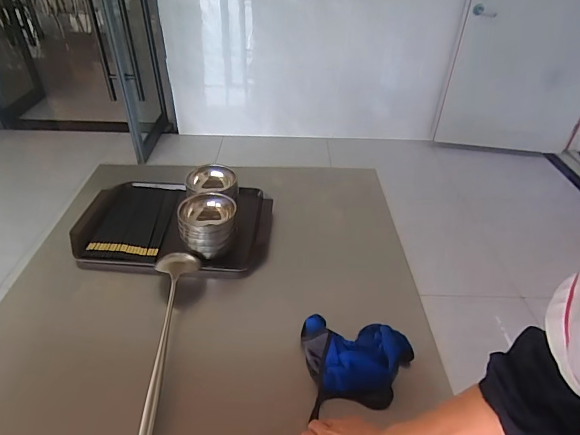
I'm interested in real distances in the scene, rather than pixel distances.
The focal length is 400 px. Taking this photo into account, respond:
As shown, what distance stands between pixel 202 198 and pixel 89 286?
0.969ft

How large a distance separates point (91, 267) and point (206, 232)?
25.9 centimetres

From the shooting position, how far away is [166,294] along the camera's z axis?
31.47 inches

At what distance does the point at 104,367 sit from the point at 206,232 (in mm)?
455

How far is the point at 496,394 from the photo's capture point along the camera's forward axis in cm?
40.8

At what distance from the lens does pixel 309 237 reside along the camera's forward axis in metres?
0.929

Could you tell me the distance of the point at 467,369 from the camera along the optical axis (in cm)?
168.1

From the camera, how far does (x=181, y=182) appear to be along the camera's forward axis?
103.3 cm

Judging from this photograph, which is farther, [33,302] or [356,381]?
[33,302]

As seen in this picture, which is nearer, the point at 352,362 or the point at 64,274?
the point at 352,362

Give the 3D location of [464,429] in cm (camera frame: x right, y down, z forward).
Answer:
(18.3, 22.4, 41.8)

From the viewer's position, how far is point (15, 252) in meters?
1.874

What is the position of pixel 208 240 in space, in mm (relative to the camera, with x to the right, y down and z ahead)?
(-159, 46, 779)

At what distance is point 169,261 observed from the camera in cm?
77.1

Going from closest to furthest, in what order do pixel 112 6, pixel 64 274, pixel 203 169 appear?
1. pixel 64 274
2. pixel 203 169
3. pixel 112 6

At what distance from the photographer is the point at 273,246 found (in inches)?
35.13

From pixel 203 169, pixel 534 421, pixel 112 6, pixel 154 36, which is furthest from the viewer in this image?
pixel 154 36

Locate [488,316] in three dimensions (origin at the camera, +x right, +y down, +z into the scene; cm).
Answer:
(91.2, 45.5, 182.6)

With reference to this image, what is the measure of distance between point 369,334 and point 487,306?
4.703 feet

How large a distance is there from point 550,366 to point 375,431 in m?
0.210

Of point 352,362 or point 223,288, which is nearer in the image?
point 352,362

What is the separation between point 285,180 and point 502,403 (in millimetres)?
753

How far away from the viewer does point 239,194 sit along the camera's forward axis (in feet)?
3.284
